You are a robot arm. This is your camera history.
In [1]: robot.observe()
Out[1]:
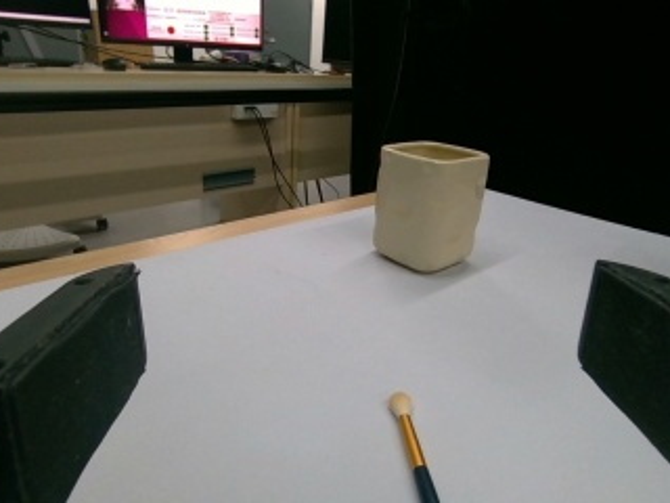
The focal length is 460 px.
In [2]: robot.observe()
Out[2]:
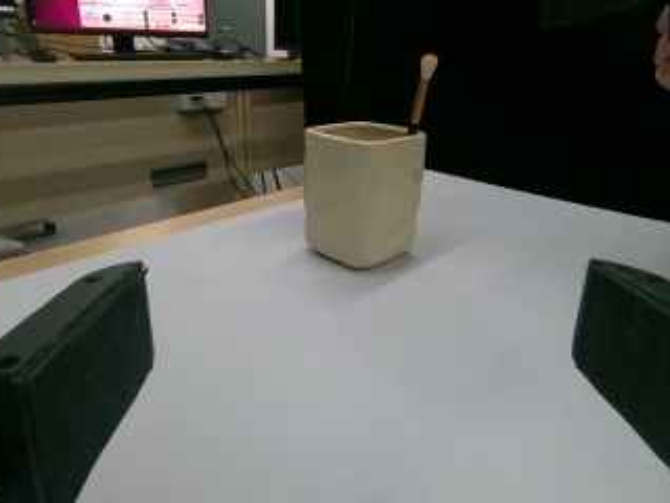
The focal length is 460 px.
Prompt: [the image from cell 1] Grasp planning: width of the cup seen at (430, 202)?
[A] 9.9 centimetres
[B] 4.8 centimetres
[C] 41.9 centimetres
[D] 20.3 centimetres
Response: [A] 9.9 centimetres

